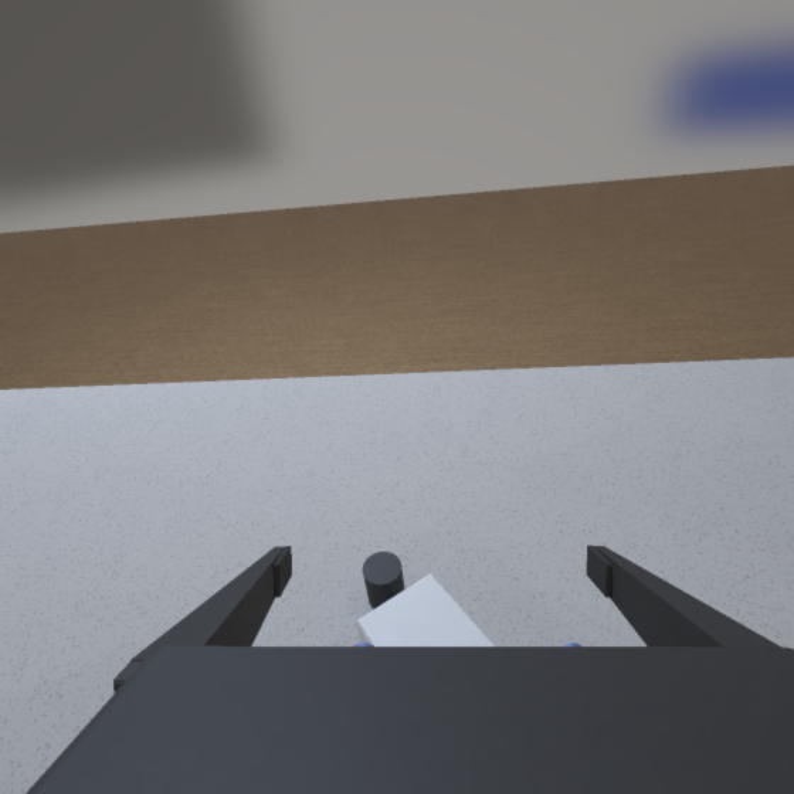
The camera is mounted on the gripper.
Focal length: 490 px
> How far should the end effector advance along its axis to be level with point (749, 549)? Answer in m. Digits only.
0.091
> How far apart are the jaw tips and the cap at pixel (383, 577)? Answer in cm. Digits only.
7.9
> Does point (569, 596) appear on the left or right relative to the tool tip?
right
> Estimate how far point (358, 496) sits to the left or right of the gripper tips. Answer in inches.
1.5 to the left
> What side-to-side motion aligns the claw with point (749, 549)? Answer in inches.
6.3 to the right
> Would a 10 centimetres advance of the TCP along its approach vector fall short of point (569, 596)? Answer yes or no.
No.
